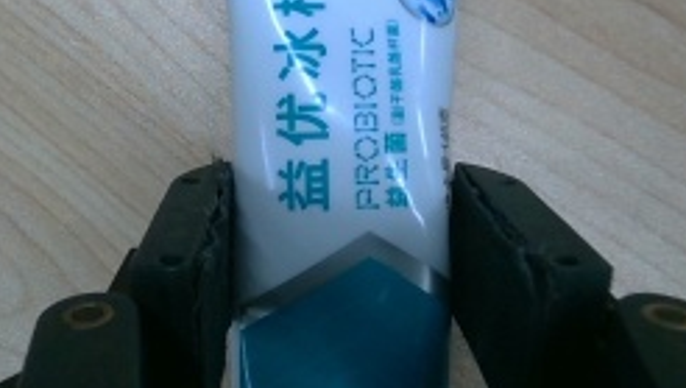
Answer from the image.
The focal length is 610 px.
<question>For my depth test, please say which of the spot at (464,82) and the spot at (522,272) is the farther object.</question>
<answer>the spot at (464,82)</answer>
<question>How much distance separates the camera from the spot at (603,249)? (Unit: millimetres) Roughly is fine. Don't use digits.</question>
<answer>one hundred seventeen millimetres</answer>
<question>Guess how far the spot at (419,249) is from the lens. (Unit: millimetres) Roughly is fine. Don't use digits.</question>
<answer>eighty-three millimetres</answer>
